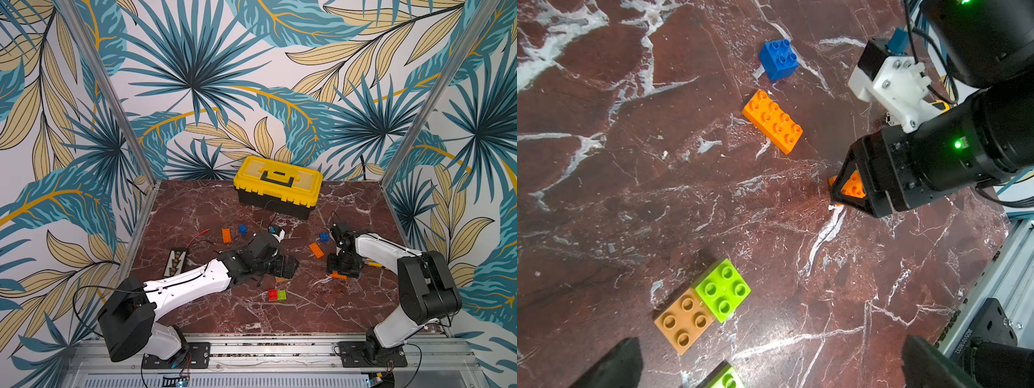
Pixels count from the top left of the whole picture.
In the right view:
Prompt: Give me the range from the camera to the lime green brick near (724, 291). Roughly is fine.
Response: 20 centimeters.

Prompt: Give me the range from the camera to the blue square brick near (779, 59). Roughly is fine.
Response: 29 centimeters.

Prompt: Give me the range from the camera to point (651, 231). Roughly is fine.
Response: 22 centimeters.

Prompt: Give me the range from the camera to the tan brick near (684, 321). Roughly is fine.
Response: 20 centimeters.

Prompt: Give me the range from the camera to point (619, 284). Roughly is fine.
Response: 20 centimeters.

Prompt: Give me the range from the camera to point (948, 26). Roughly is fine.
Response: 16 centimeters.

